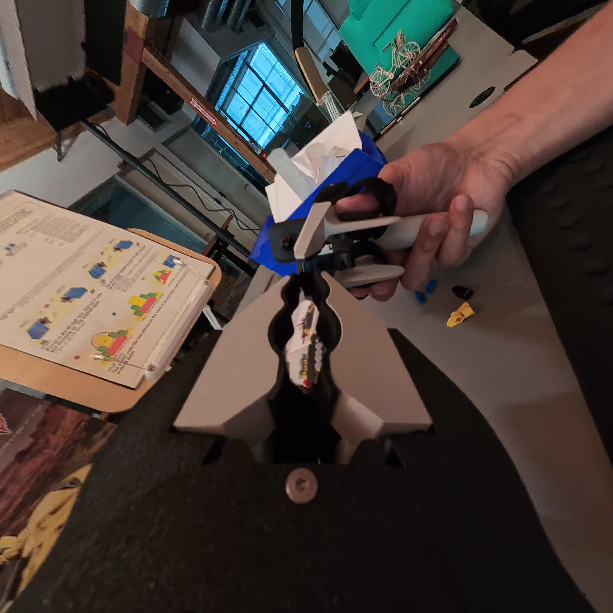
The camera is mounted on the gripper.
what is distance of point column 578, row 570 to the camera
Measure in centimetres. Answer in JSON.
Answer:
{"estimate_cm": 10.6}
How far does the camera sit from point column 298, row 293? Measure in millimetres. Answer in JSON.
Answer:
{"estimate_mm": 133}
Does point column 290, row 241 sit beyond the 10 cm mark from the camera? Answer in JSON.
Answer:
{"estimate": true}
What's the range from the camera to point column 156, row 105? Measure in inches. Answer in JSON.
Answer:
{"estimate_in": 190.0}
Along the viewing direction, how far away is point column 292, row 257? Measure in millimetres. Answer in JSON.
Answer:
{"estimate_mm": 286}
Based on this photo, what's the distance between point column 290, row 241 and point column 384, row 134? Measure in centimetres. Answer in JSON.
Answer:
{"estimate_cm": 59.9}
